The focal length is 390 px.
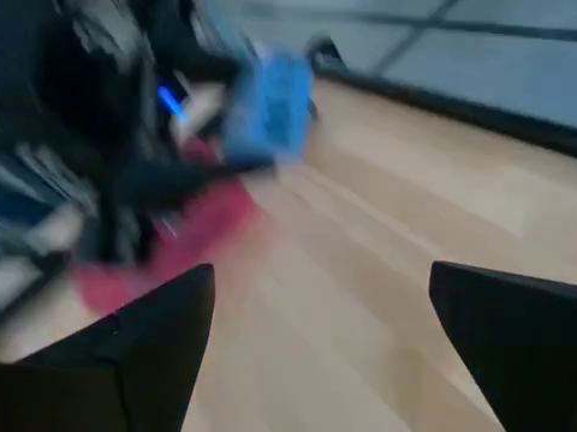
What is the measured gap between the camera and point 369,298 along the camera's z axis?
15.03 inches

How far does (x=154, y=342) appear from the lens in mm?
69

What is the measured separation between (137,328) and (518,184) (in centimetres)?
40.4

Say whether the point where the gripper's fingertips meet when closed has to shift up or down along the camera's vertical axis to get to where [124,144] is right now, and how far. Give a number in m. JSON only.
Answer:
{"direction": "up", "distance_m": 0.057}

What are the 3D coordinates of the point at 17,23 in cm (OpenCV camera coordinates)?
(-11.3, -8.1, 16.2)

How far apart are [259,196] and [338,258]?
0.176 metres

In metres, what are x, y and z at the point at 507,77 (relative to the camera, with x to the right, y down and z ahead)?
(0.925, -0.585, 1.628)

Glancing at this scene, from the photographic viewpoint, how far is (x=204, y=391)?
1.326ft

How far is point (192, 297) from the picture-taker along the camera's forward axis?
8.8 cm

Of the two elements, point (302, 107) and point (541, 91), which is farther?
point (541, 91)

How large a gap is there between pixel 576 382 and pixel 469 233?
339mm

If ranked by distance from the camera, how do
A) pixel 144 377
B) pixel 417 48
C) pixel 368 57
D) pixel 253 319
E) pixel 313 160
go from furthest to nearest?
pixel 368 57
pixel 417 48
pixel 313 160
pixel 253 319
pixel 144 377

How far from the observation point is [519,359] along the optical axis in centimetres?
7.3

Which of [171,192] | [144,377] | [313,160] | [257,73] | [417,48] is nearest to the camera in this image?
[144,377]

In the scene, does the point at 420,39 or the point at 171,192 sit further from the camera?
the point at 420,39

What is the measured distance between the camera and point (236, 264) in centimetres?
49.6

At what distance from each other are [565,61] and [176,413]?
195.7cm

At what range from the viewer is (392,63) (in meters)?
2.088

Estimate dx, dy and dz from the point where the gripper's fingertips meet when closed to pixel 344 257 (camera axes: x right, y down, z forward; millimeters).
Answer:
(50, 27, 316)

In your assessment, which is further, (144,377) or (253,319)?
(253,319)

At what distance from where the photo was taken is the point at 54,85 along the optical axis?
0.186 metres

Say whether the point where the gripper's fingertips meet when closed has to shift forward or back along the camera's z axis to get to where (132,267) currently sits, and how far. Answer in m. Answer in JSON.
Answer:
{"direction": "forward", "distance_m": 0.112}

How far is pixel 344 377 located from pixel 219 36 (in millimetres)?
433

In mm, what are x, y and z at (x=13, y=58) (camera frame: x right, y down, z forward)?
(-115, -66, 162)

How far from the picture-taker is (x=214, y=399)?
0.394 meters

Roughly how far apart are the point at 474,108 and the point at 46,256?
26.50 inches

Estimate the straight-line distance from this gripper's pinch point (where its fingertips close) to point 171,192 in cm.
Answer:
12.6
